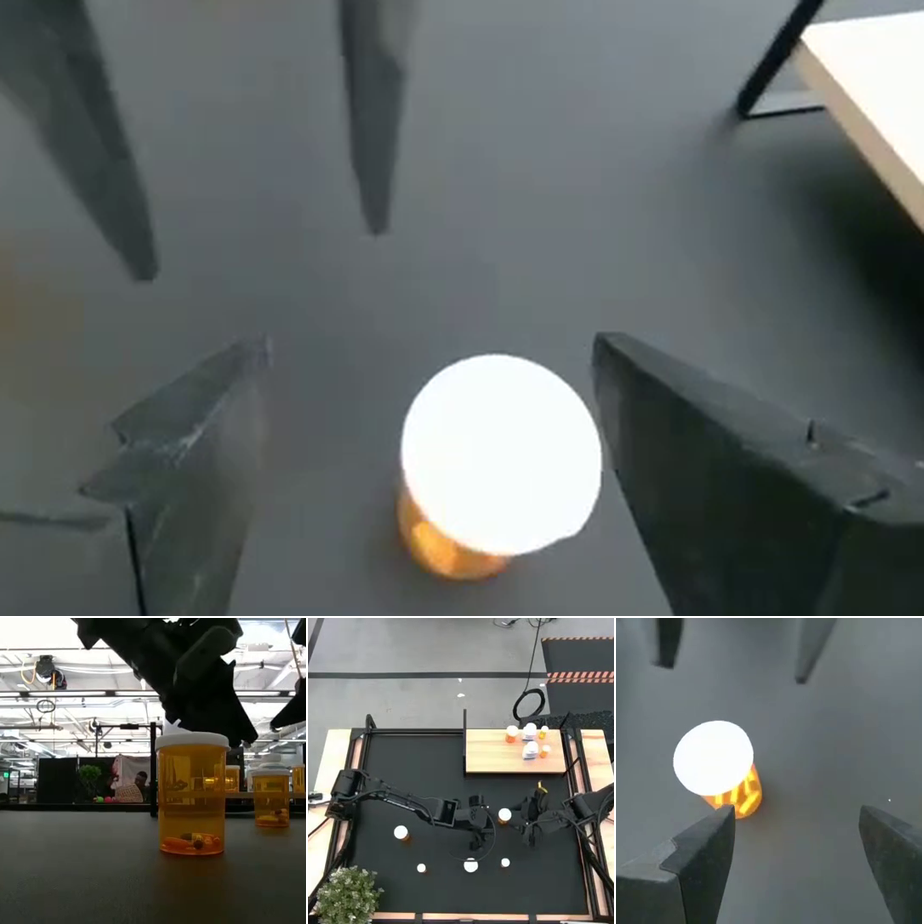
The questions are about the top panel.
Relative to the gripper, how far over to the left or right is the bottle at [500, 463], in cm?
My estimate is 2.1 cm right.
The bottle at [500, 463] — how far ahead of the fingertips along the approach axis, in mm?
35 mm forward.
